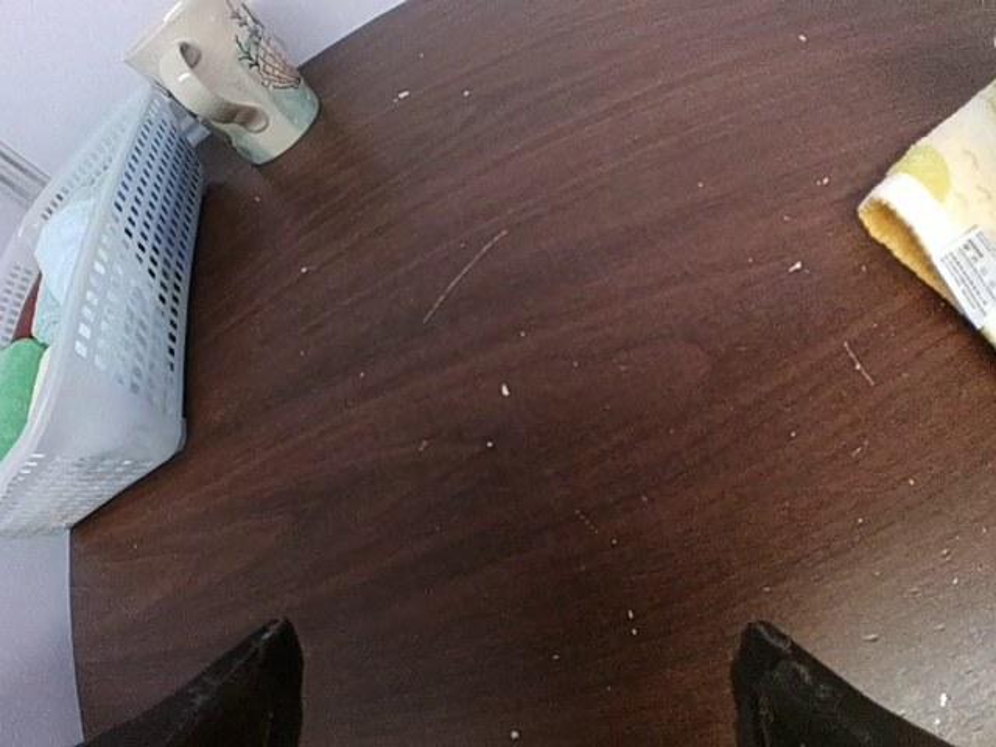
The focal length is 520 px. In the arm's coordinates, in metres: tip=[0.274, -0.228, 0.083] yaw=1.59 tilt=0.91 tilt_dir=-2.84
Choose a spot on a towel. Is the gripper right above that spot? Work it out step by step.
Towel: at (931, 209)
Where the gripper would land: (592, 641)
Offset right in the picture: about 0.142 m
Offset up in the picture: about 0.128 m
Picture right, in the arm's axes = (cos(yaw), sin(yaw)) = (cos(1.59), sin(1.59)) = (-0.019, 1.000)
Picture up, in the arm's axes = (-sin(yaw), cos(yaw)) = (-1.000, -0.019)
Move = offset right * picture right + offset up * picture up = 0.142 * (-0.019, 1.000) + 0.128 * (-1.000, -0.019) = (-0.131, 0.140) m
Target = tip + move = (0.274, -0.228) + (-0.131, 0.140) = (0.143, -0.088) m
Length of the move = sqrt((-0.131)^2 + 0.140^2) = 0.192 m
Lined up (within 0.02 m)? 0.192 >= 0.02, so no
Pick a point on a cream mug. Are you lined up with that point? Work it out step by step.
Cream mug: at (209, 53)
Where the gripper would land: (592, 641)
Offset right in the picture: about -0.196 m
Offset up in the picture: about 0.307 m
Picture right, in the arm's axes = (cos(yaw), sin(yaw)) = (cos(1.59), sin(1.59)) = (-0.019, 1.000)
Picture up, in the arm's axes = (-sin(yaw), cos(yaw)) = (-1.000, -0.019)
Move = offset right * picture right + offset up * picture up = -0.196 * (-0.019, 1.000) + 0.307 * (-1.000, -0.019) = (-0.303, -0.202) m
Target = tip + move = (0.274, -0.228) + (-0.303, -0.202) = (-0.029, -0.430) m
Length of the move = sqrt((-0.303)^2 + (-0.202)^2) = 0.364 m
Lined up (within 0.02 m)? 0.364 >= 0.02, so no
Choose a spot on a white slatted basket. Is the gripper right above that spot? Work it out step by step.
White slatted basket: at (105, 424)
Where the gripper would land: (592, 641)
Offset right in the picture: about -0.215 m
Offset up in the picture: about 0.076 m
Picture right, in the arm's axes = (cos(yaw), sin(yaw)) = (cos(1.59), sin(1.59)) = (-0.019, 1.000)
Picture up, in the arm's axes = (-sin(yaw), cos(yaw)) = (-1.000, -0.019)
Move = offset right * picture right + offset up * picture up = -0.215 * (-0.019, 1.000) + 0.076 * (-1.000, -0.019) = (-0.072, -0.216) m
Target = tip + move = (0.274, -0.228) + (-0.072, -0.216) = (0.202, -0.444) m
Length of the move = sqrt((-0.072)^2 + (-0.216)^2) = 0.228 m
Lined up (within 0.02 m)? 0.228 >= 0.02, so no
